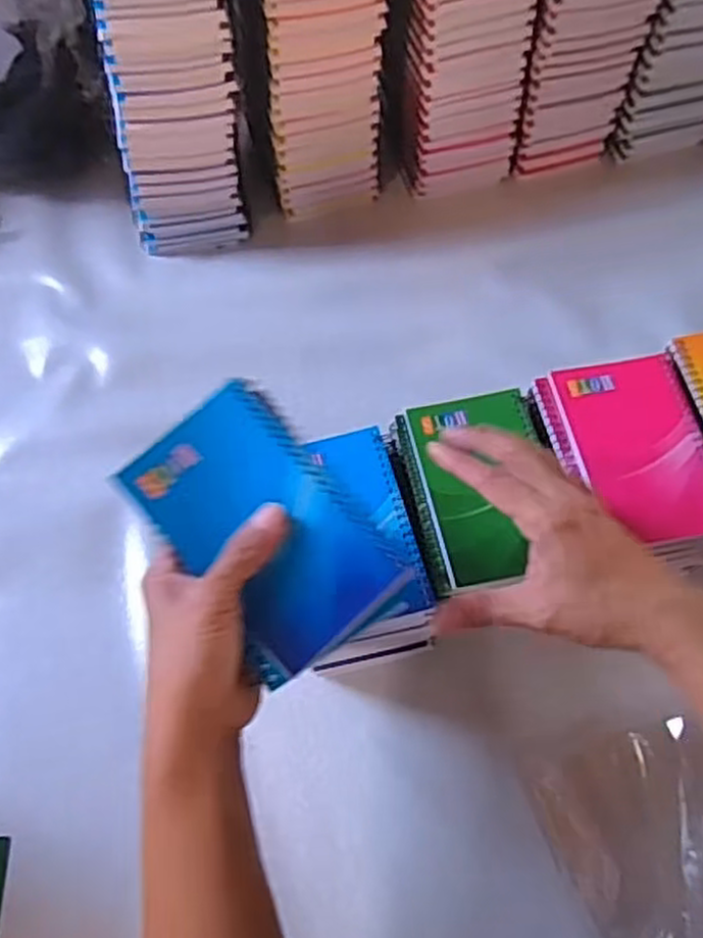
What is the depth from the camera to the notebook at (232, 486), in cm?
37.8
